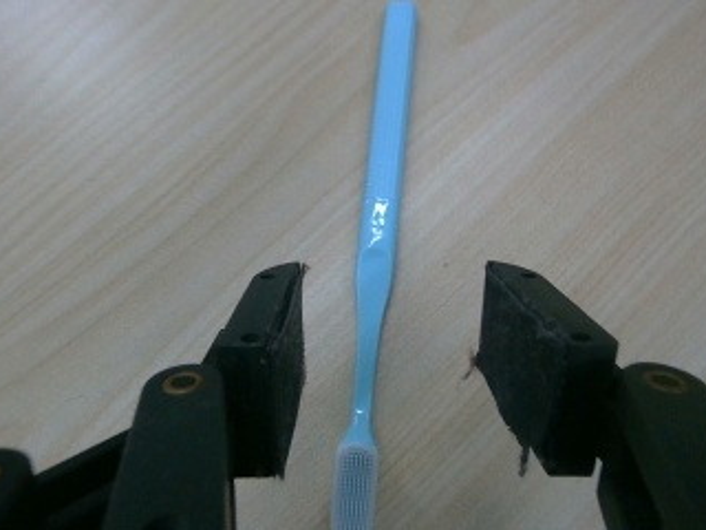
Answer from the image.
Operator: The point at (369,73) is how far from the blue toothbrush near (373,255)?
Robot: About 72 mm, straight-line.
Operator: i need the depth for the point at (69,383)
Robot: 155 mm from the camera.
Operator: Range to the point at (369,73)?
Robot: It's 178 mm away.
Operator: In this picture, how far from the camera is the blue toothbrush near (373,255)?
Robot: It's roughly 155 mm from the lens.
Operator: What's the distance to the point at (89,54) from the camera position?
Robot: About 193 mm.
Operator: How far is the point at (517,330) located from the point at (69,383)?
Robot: They're about 142 mm apart.
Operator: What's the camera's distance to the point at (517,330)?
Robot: Approximately 86 mm.
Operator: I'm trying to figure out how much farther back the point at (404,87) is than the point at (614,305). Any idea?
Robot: 23 mm farther.
